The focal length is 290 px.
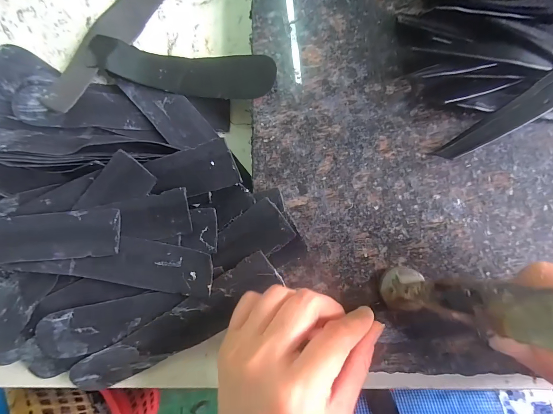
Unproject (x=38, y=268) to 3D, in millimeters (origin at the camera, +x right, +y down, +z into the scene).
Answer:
(-183, 47, 223)

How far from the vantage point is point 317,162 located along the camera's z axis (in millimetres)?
221

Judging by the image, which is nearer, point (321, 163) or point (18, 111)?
point (321, 163)

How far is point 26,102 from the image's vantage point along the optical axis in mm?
249

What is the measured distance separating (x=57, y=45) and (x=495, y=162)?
38.7cm

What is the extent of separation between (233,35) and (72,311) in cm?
26.7

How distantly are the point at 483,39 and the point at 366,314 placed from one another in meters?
0.210

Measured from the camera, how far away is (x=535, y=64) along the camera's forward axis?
0.197 metres

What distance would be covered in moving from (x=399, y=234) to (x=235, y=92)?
6.65 inches

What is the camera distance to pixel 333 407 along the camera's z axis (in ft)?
0.545

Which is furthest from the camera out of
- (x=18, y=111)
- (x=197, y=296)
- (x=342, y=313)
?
(x=18, y=111)

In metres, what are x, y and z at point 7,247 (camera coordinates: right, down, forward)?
(-0.212, 0.032, 0.228)

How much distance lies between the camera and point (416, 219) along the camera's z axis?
0.697 feet

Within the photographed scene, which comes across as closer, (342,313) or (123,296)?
(342,313)

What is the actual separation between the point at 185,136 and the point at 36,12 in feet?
0.657

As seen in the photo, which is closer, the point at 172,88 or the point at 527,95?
the point at 527,95

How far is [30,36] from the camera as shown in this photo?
27.4 cm

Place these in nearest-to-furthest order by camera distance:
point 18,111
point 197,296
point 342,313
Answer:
point 342,313 → point 197,296 → point 18,111

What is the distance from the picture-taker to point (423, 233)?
0.211m

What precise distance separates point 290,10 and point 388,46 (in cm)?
8.4

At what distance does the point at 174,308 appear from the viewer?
21.5 centimetres

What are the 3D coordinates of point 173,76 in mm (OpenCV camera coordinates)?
(-90, -115, 255)

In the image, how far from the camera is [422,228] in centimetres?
21.1
